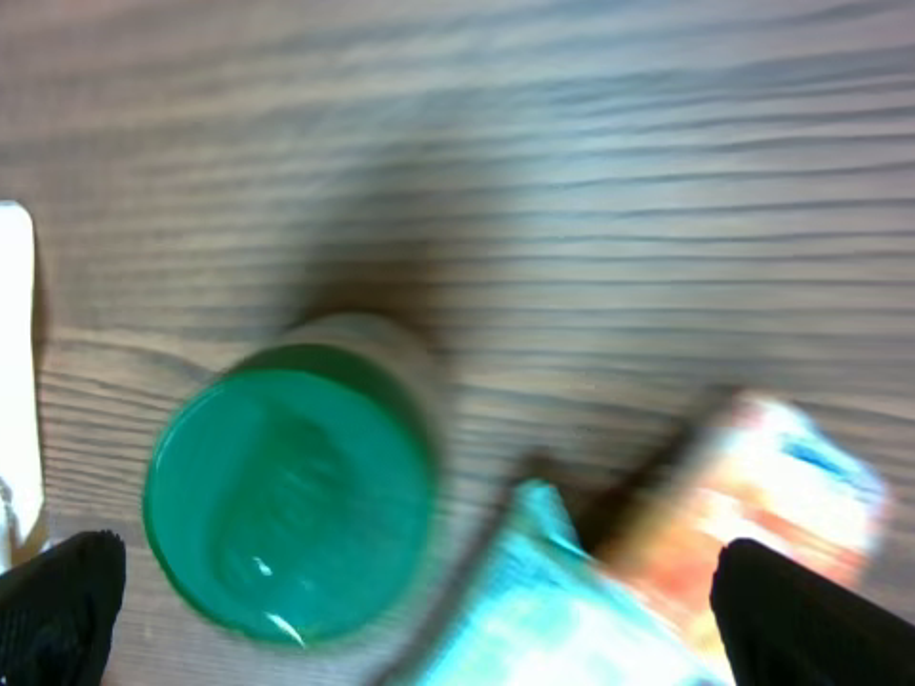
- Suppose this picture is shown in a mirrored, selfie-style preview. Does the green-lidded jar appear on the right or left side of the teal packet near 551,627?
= right
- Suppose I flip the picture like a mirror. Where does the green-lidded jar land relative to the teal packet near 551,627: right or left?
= right
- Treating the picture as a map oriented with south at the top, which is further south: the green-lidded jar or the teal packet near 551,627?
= the green-lidded jar
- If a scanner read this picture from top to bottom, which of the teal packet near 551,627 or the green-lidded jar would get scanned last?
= the teal packet
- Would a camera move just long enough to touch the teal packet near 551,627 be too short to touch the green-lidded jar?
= no
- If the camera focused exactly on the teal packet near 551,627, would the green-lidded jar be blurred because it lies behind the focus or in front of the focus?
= in front of the focus
